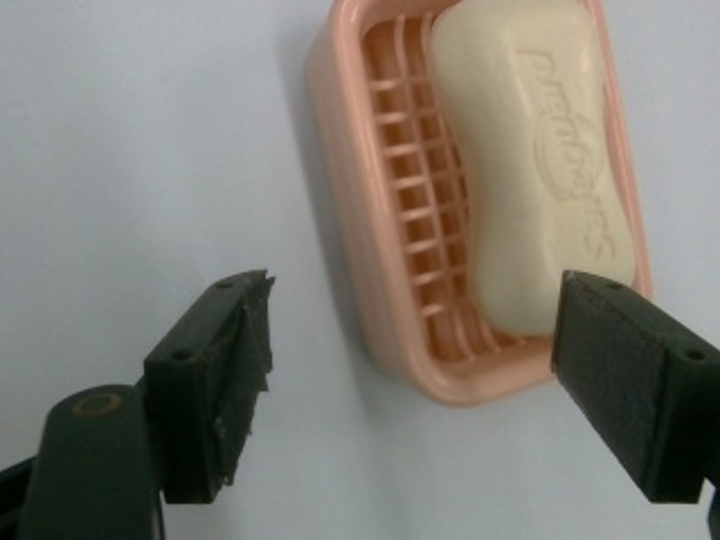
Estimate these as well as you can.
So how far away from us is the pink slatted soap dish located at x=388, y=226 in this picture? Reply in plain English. Close to 13 centimeters.
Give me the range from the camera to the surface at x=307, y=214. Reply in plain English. Around 15 centimeters.
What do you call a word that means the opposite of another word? An antonym
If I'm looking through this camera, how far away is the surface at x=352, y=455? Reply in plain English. Estimated at 16 centimeters.
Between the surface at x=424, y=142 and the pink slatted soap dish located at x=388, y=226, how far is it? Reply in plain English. 3 centimeters
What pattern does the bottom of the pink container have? An open grid
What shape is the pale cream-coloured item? Rounded oblong with a narrower middle
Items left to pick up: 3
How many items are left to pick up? 3 items
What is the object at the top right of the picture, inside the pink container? It is a cream-coloured bar of soap.
